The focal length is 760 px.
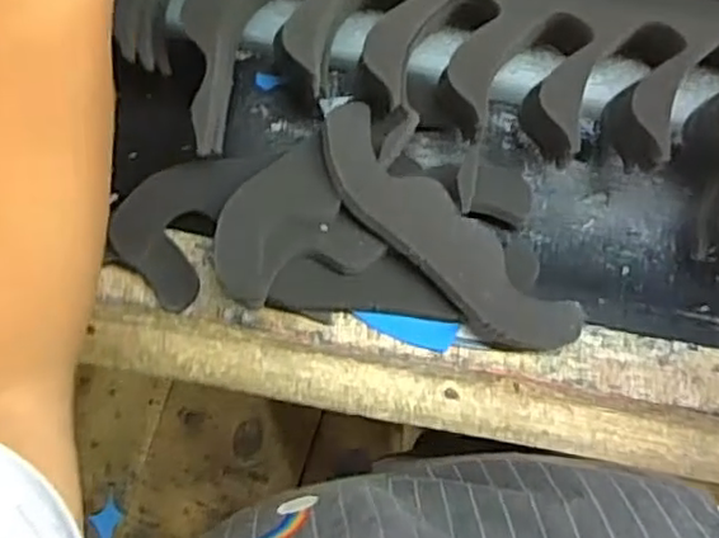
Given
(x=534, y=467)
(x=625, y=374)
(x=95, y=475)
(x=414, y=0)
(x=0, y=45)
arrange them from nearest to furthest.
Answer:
(x=0, y=45)
(x=534, y=467)
(x=414, y=0)
(x=625, y=374)
(x=95, y=475)

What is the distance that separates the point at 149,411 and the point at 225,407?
0.134 m

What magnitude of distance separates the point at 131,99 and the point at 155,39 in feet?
0.196

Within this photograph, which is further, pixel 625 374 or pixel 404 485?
pixel 625 374

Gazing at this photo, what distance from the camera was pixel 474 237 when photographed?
491 millimetres

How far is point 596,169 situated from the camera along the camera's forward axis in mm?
537

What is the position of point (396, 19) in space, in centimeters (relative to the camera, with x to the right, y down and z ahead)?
(2.2, -14.9, 45.5)

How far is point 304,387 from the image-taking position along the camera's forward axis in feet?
1.534

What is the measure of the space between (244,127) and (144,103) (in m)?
0.073

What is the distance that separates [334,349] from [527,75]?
224 millimetres

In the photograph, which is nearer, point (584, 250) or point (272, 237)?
point (272, 237)

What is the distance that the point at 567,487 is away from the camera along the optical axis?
0.308m

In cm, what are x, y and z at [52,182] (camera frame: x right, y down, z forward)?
(-11.0, -3.1, 27.4)

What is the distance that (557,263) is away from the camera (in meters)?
0.526

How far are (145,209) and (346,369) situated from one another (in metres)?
0.166

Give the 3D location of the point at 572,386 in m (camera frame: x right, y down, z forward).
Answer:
(0.140, 0.078, 0.504)

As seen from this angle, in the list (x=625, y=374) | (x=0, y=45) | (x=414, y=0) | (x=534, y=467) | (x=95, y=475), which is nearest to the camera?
(x=0, y=45)

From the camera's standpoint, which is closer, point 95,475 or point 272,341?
point 272,341

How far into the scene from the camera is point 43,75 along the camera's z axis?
26.5 centimetres

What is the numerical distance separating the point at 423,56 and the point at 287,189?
13.5cm

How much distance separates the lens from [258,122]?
0.547 m

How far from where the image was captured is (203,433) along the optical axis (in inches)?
53.83

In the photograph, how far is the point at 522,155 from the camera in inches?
21.37
